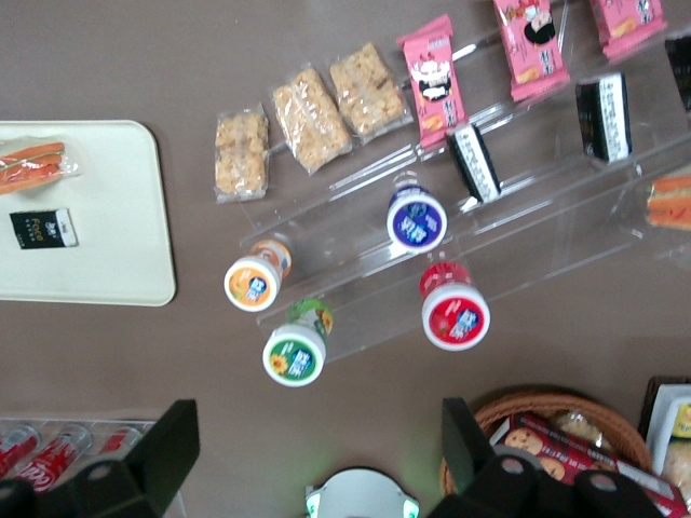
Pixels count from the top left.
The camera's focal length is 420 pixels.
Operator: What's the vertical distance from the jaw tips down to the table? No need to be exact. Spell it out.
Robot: Seventeen inches.
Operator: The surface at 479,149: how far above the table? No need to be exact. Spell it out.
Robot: Six inches.
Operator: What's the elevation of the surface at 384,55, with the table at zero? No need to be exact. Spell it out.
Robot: Zero inches.
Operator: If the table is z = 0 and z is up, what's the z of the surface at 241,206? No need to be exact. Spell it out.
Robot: Zero inches.
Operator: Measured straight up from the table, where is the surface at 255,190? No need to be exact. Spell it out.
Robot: Two inches.
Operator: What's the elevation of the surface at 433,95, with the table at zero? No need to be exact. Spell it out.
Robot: Three inches.
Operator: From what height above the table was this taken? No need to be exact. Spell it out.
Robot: Twenty-two inches.
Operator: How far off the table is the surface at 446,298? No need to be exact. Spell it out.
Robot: Nine inches.
